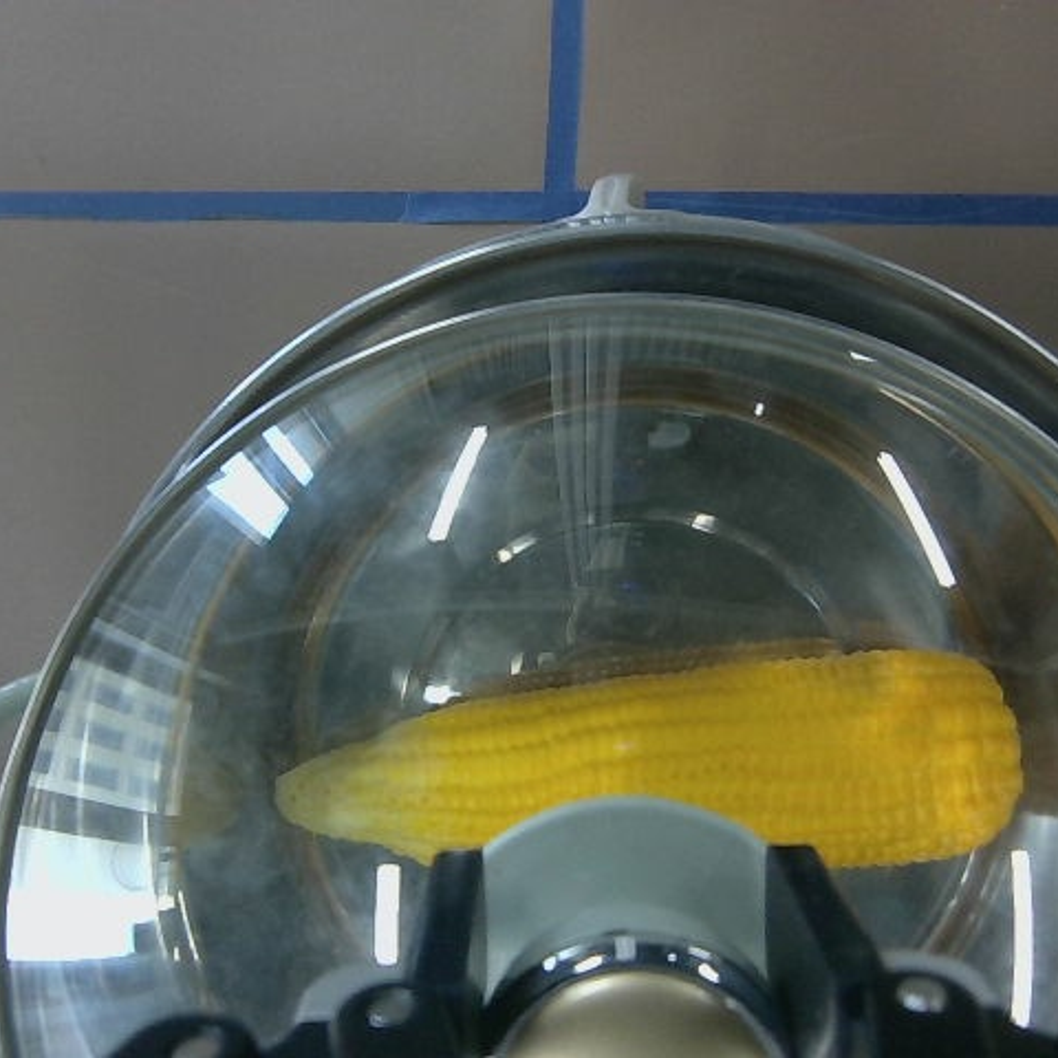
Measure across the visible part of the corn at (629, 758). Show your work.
Physical size ≈ 17.2 cm
Edges: (311, 758), (1019, 758)
Size in the image = 1019 - 311 = 708 px
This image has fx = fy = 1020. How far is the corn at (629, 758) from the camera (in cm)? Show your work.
Distance = focal length · physical size / size in the image = 1020 · 17.2 / 708 = 24.8 cm
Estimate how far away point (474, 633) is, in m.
0.283
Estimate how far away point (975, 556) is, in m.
0.240
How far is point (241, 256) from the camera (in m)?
0.334
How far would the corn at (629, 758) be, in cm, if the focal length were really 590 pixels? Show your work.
Distance = focal length · physical size / size in the image = 590 · 17.2 / 708 = 14.3 cm
